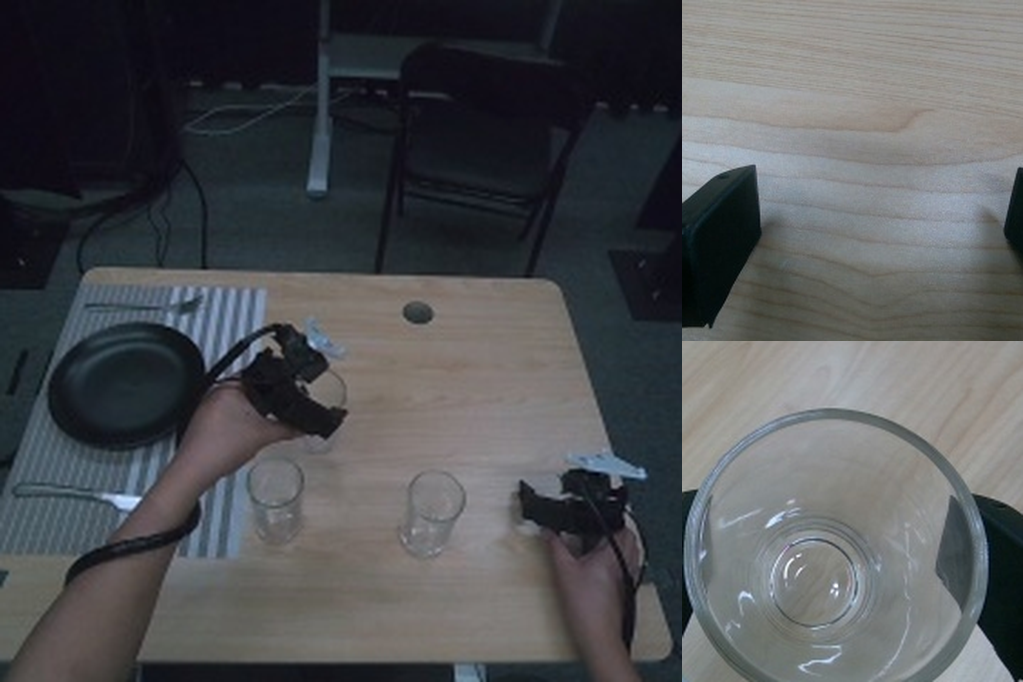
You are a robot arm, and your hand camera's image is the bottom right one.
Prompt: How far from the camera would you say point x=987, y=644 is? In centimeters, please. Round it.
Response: 25 centimeters

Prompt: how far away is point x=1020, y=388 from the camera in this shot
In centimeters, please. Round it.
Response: 30 centimeters

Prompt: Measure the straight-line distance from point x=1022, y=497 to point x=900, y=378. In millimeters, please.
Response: 119 millimeters

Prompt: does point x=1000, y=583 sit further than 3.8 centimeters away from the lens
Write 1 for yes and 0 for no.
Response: 1

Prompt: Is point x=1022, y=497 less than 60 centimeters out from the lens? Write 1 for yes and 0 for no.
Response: 1

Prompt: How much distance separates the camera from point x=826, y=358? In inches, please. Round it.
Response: 12 inches

